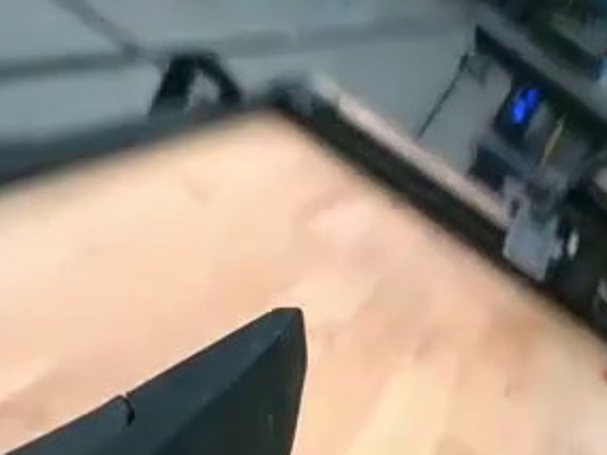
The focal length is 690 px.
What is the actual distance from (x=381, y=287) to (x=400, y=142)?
312 mm

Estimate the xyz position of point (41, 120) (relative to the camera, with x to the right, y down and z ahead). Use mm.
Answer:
(-723, -306, 2139)

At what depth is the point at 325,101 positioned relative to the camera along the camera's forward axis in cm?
78.1

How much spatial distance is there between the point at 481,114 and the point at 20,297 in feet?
12.453

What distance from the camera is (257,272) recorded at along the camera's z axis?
492 millimetres

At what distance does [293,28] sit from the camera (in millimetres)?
3996

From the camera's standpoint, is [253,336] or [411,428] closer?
[253,336]

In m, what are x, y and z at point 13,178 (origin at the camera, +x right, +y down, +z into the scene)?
(-0.167, -0.030, 0.450)

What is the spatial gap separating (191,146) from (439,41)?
483.1cm

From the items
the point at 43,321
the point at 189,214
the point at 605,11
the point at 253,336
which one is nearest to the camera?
the point at 253,336

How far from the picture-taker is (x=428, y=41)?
503.8 centimetres

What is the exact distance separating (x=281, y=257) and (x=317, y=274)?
1.17 inches

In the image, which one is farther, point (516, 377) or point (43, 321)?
point (516, 377)

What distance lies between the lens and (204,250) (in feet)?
1.593

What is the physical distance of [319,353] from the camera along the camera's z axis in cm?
45.3

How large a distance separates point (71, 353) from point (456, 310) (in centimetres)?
31.5

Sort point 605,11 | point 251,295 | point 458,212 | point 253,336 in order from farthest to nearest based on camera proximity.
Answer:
point 605,11 > point 458,212 > point 251,295 > point 253,336

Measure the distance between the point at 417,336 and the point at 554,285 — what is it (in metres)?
0.228

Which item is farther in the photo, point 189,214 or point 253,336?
point 189,214

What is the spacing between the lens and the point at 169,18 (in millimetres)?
3215

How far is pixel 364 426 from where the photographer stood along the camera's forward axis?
41.5 centimetres

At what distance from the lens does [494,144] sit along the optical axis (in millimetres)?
3514

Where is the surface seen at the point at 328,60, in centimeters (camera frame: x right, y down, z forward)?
(14.0, -89.6, 374.8)
